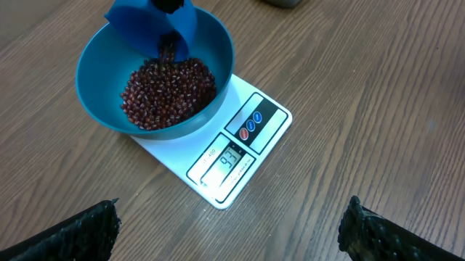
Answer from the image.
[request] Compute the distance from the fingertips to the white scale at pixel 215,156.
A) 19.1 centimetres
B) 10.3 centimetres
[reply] A
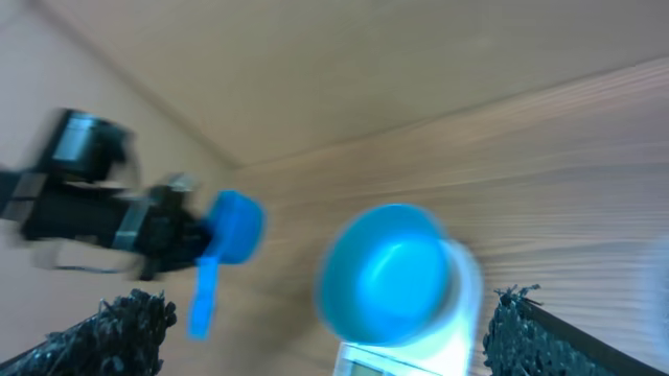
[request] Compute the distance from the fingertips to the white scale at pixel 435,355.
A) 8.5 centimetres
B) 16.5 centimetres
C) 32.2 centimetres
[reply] C
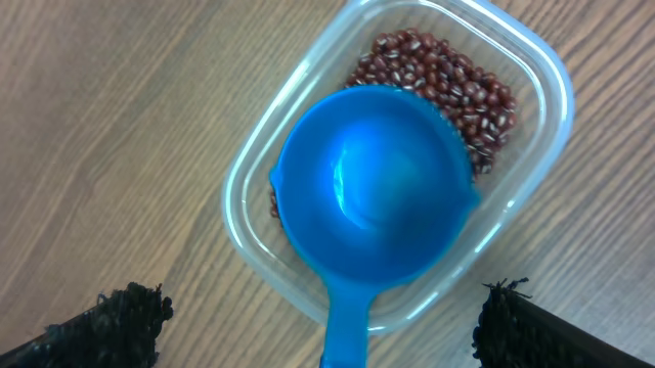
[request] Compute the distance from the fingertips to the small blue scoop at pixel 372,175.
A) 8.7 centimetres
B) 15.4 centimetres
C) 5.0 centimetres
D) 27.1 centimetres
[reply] A
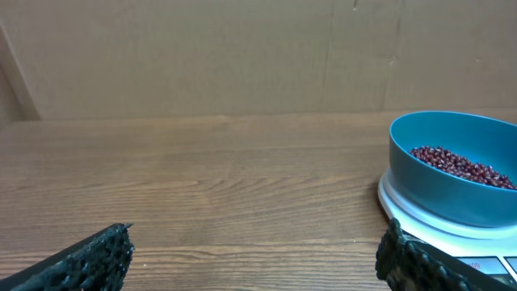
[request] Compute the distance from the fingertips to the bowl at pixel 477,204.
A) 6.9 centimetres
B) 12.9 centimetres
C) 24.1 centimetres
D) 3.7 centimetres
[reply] C
